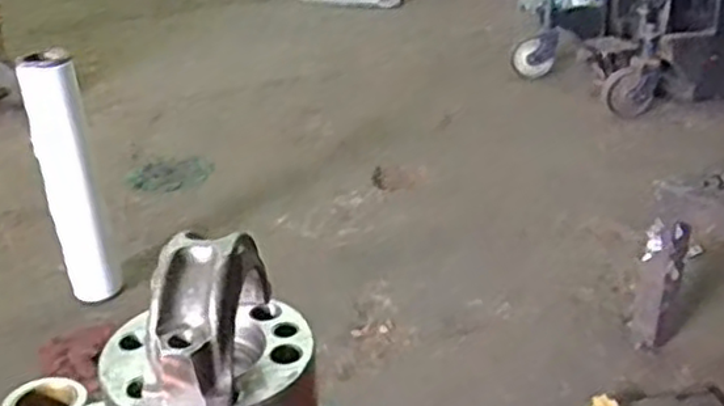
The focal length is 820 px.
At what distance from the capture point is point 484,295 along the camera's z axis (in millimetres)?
1608

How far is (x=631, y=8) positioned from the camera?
2584 millimetres

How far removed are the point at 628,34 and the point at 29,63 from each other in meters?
1.878

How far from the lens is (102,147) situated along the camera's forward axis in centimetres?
219.9

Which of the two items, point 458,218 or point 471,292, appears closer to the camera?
point 471,292

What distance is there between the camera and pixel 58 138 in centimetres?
149.8

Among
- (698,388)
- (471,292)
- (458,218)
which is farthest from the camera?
(458,218)

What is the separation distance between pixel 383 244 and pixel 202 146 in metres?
0.841

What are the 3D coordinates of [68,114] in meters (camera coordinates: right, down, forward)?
(-0.548, -0.165, 1.487)

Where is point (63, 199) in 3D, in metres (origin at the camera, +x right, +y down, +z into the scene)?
(-0.577, -0.006, 1.537)

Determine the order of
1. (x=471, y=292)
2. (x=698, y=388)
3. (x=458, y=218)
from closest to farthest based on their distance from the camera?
(x=698, y=388), (x=471, y=292), (x=458, y=218)

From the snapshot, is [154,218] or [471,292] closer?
[471,292]

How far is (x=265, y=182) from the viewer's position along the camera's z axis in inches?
81.97

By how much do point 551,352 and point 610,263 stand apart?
0.357 metres

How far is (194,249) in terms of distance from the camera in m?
0.280

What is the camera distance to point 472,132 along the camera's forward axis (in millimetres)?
2270

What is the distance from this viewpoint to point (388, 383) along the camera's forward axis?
142.4 cm

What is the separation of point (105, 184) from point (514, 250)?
1049mm

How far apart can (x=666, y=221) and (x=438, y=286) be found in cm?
46.2

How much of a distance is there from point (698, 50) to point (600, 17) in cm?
43.6

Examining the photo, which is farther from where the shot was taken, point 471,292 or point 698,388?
point 471,292

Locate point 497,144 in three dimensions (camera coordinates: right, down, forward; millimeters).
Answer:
(339, -148, 2094)

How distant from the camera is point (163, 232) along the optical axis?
1.819 meters
